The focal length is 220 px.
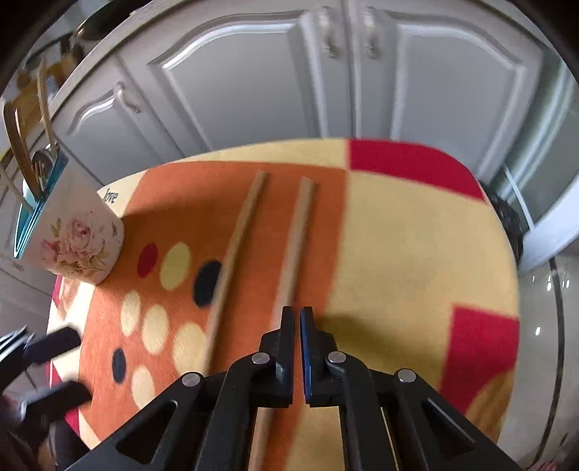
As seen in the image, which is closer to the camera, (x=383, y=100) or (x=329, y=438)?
(x=329, y=438)

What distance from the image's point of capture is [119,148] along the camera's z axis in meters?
0.455

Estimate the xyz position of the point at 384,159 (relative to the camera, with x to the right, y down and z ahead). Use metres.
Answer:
(0.081, -0.086, 0.170)

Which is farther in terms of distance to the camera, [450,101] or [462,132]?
[462,132]

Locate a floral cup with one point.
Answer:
(80, 246)

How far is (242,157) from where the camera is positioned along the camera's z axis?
204mm

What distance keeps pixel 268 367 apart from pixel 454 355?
116 millimetres

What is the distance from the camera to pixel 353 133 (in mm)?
427

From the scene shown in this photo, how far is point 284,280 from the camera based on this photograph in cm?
14.5

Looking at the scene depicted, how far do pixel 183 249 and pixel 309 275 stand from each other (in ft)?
0.356

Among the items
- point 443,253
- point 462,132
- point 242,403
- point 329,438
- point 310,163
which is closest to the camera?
point 242,403

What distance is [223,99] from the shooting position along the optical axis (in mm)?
362

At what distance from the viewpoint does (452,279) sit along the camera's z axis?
0.121 meters

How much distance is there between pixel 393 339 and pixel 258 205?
138mm

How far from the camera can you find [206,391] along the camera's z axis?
0.064 metres

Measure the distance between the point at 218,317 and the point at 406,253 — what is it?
0.439 feet

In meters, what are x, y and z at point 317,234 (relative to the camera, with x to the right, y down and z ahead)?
(0.018, -0.016, 0.154)

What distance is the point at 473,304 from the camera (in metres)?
0.111
